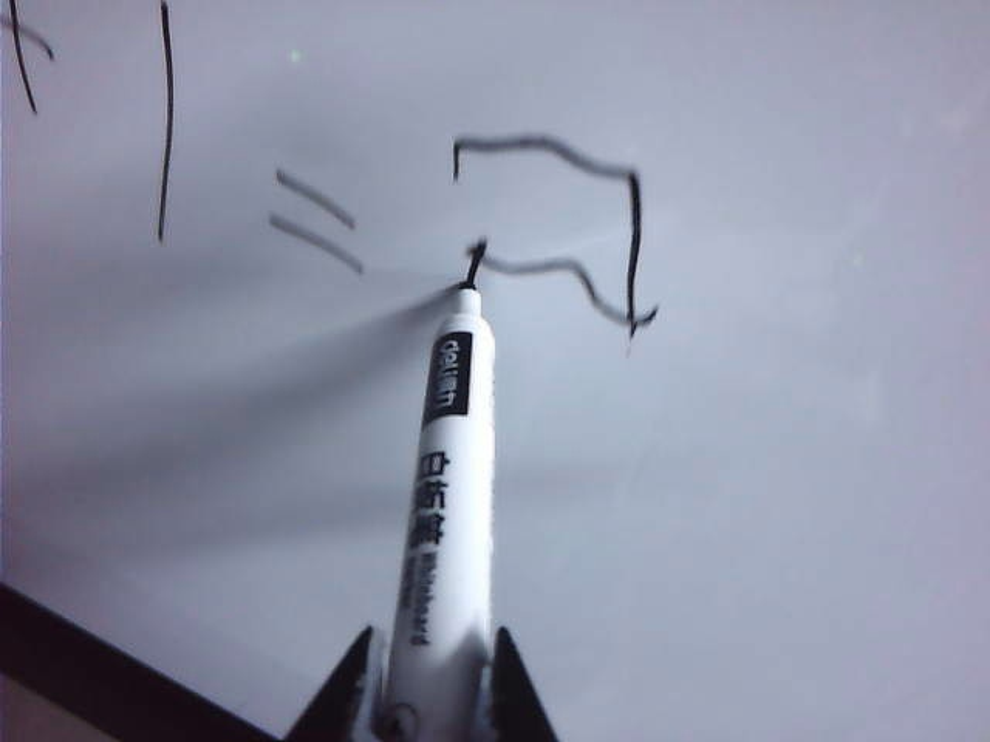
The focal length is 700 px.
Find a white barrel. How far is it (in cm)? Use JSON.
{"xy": [441, 637], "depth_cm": 10.2}
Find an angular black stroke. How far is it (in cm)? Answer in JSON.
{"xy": [531, 139], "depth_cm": 16.0}
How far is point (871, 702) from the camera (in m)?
0.210
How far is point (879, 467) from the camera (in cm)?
17.0
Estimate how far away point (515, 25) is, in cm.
15.0
